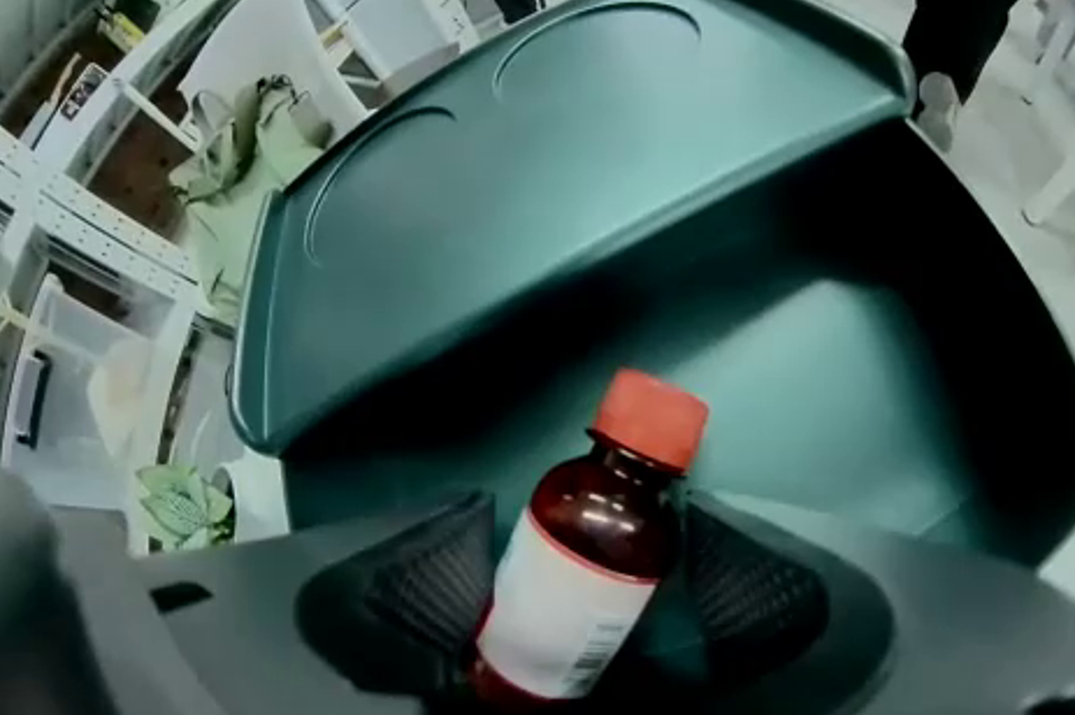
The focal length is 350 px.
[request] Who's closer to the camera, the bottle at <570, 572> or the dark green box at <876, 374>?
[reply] The bottle
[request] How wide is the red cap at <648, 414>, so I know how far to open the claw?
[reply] Approx. 3 centimetres
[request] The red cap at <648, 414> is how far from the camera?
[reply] Approx. 9 centimetres
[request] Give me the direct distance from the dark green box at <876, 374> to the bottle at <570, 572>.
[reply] Approx. 12 centimetres
